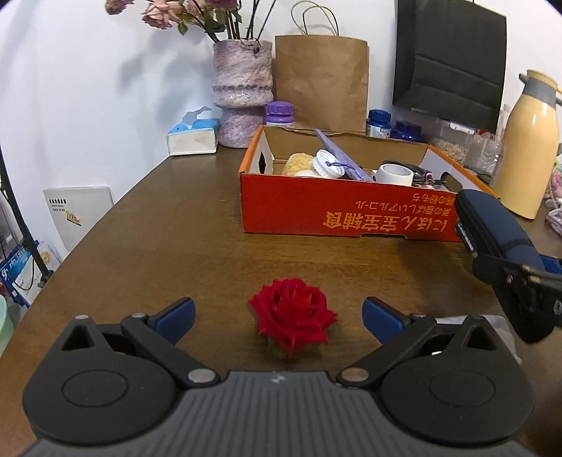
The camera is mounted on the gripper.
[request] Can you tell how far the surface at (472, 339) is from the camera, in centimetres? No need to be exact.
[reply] 8 centimetres
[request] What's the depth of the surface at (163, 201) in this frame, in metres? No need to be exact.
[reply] 0.34 metres
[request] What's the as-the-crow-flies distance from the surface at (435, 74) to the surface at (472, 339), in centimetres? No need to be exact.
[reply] 56 centimetres
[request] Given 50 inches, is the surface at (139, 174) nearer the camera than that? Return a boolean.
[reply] True
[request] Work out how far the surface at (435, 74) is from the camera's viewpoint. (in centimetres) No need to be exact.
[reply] 40 centimetres
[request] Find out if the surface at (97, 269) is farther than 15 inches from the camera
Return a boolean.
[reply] False
